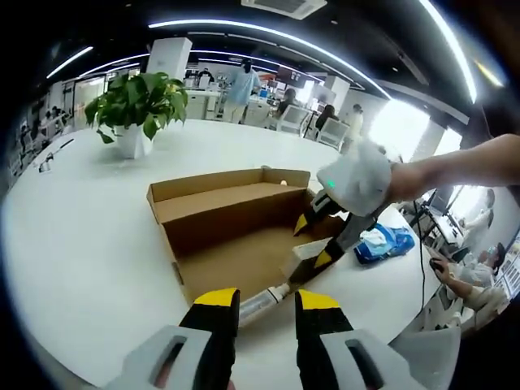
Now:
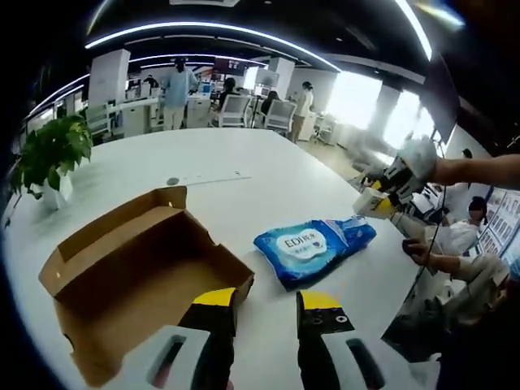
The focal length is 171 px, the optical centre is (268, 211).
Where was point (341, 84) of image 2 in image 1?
[390, 112]
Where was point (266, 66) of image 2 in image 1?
[321, 82]
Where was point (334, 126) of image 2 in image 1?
hidden
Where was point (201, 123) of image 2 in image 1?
[259, 125]
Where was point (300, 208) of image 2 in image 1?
hidden
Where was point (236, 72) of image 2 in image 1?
[296, 84]
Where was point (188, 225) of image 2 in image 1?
[306, 200]
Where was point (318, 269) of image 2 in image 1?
[381, 253]
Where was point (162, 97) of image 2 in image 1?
[223, 92]
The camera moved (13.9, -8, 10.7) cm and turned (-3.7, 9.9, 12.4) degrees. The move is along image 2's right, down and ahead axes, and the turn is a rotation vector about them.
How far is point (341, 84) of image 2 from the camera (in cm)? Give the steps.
Same point in image 1: (390, 112)
Lens distortion: too large to triangulate
Estimated depth ≈ 340.1 cm
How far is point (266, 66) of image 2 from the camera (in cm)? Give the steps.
Same point in image 1: (321, 82)
Lens distortion: too large to triangulate
Estimated depth ≈ 401.9 cm
